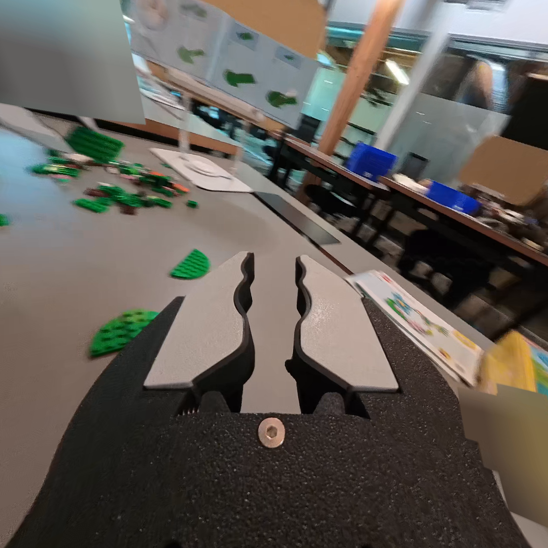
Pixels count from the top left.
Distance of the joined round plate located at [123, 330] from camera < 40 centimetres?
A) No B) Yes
B)

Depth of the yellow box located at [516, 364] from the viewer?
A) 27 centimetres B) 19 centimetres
A)

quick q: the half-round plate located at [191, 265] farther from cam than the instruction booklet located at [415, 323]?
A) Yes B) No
B)

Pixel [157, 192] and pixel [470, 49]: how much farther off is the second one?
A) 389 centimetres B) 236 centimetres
B)

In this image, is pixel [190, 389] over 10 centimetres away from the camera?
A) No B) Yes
A)

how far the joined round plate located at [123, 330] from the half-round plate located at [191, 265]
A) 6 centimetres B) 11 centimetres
B)

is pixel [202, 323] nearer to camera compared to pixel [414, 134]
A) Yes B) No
A)

